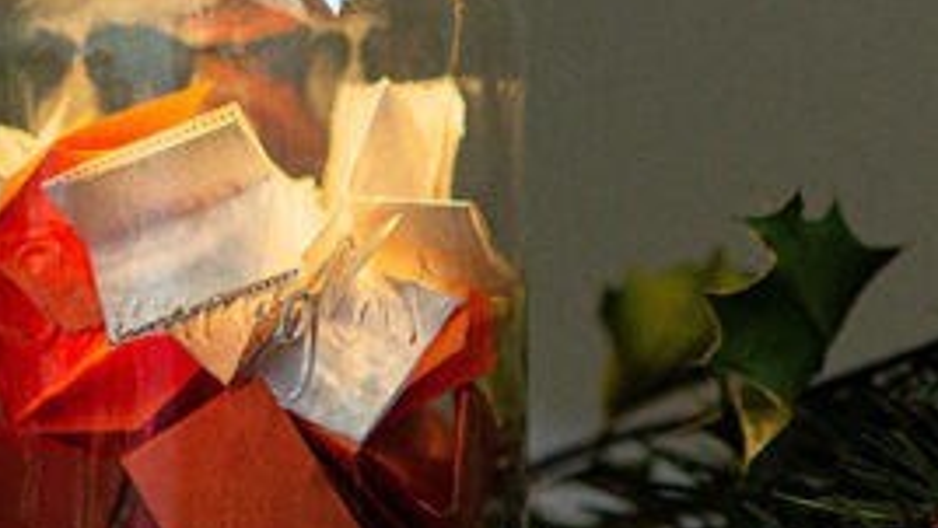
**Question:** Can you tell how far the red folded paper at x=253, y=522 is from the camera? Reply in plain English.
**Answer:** Somewhere near 66.5 cm.

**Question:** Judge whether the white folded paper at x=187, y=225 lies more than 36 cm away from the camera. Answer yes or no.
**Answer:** yes

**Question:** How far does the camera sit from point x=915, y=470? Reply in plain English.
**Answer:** Looks like 70.4 cm.

